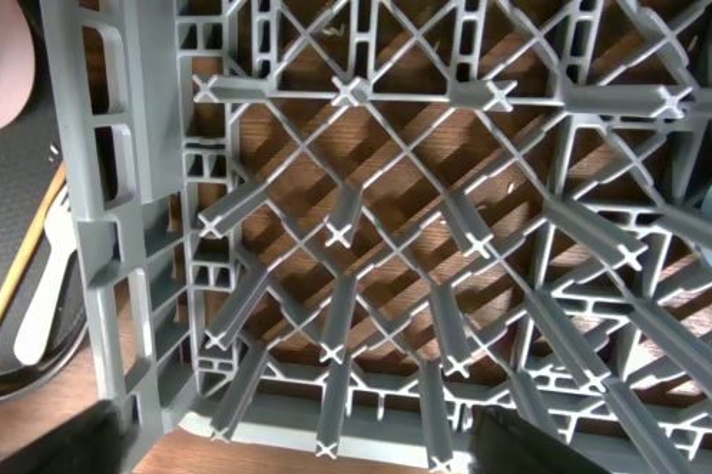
Determine whether the white plastic fork at [30, 345] is within 50 cm of the end-effector fingertips.
yes
